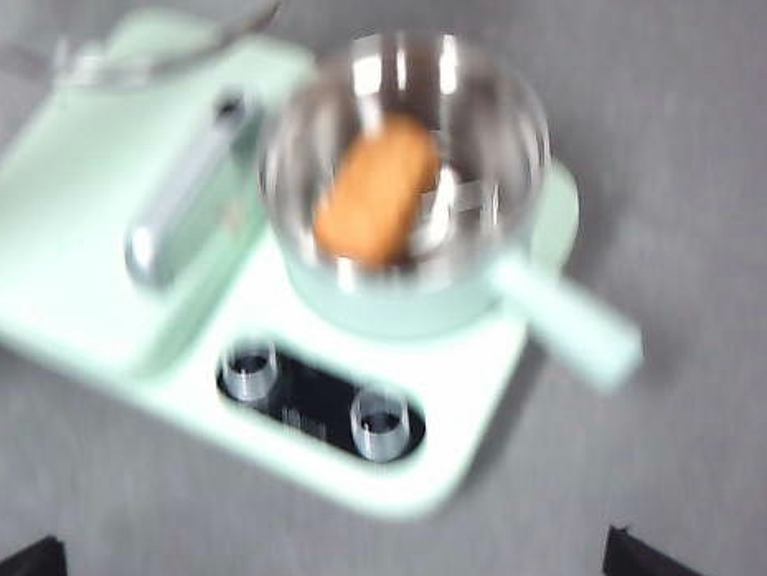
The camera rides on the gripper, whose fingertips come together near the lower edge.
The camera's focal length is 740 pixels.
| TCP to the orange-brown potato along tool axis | 0.29 metres |
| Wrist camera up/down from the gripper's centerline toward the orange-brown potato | up |
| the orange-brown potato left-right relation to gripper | right |
